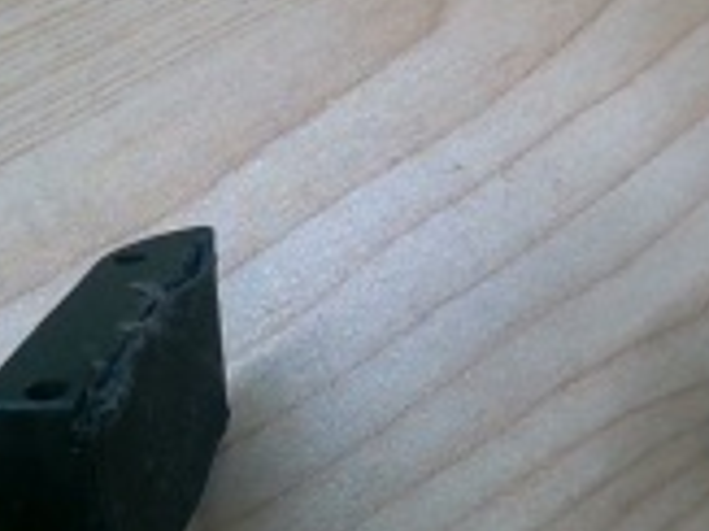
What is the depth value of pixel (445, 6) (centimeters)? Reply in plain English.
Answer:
From the lens, pixel (445, 6) is about 13.4 centimeters away.
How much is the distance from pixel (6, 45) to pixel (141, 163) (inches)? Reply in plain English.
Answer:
The distance of pixel (6, 45) from pixel (141, 163) is about 1.1 inches.
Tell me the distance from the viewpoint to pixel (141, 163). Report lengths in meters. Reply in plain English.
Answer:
In this image, the depth of pixel (141, 163) is roughly 0.124 meters.
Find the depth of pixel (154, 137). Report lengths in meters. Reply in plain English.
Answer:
Pixel (154, 137) has a depth from the camera of 0.126 meters.
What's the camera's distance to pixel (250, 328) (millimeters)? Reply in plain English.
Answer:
In camera coordinates, pixel (250, 328) has a depth of 111 millimeters.
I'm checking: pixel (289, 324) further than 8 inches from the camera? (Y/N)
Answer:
N.
